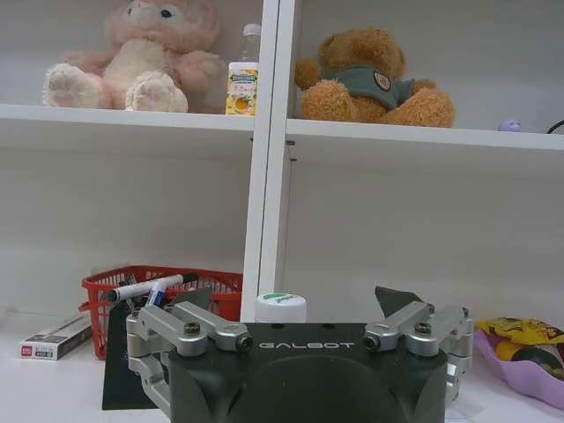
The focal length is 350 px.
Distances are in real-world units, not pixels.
The straight-line distance between the point at (221,73) and the point at (70,233) is 16.8 inches.
Looking at the point at (124,118) and the point at (331,37), what sits nearer the lens is the point at (124,118).
The straight-line distance between the point at (124,118) and the point at (500,75) is 25.0 inches.
Ranking the point at (52,282) and the point at (200,116) by depth, the farther comes out as the point at (52,282).
From where the picture was taken, the point at (70,233) is about 26.5 inches away.
The distance from the camera to the point at (500,75) comes out to 24.3 inches.
The point at (221,73) has a depth from the camera of 21.7 inches.
Between the point at (200,116) and the point at (52,282), the distance is 19.8 inches.
